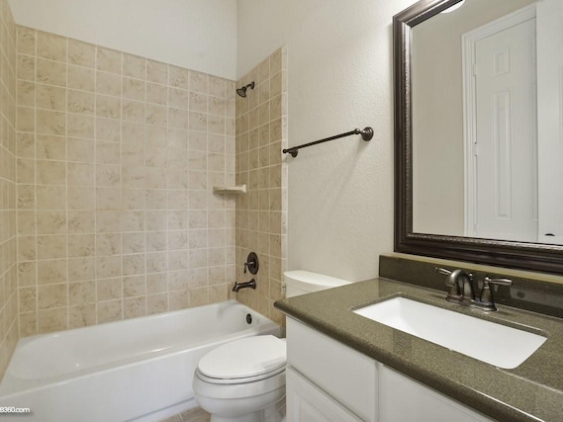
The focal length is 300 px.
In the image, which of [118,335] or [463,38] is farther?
[118,335]

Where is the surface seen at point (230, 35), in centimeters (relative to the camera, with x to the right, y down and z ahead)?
(-42, -146, 248)

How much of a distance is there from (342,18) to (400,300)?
1370mm

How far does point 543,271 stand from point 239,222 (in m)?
1.99

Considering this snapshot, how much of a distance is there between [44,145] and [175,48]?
1121mm

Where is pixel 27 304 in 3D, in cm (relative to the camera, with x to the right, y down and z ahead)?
(-152, 57, 185)

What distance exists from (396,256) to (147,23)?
7.54ft

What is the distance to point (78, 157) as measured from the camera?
197 cm

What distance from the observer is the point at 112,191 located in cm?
207

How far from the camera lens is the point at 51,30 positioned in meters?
1.89

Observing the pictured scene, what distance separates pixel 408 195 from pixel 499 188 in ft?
1.03

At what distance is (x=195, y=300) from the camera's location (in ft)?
7.77

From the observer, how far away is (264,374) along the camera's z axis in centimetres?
122

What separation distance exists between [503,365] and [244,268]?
5.95 feet

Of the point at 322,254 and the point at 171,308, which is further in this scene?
the point at 171,308

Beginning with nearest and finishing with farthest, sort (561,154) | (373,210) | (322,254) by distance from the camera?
(561,154), (373,210), (322,254)

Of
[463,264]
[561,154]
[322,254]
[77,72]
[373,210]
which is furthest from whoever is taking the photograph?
[77,72]

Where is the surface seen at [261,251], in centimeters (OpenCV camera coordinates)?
(-14, 30, 217)

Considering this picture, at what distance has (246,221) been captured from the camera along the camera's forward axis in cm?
237

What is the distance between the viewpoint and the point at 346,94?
1462 millimetres

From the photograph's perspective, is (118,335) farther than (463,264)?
Yes

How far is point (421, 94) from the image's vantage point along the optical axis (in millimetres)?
1141

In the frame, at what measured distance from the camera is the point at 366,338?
67 centimetres
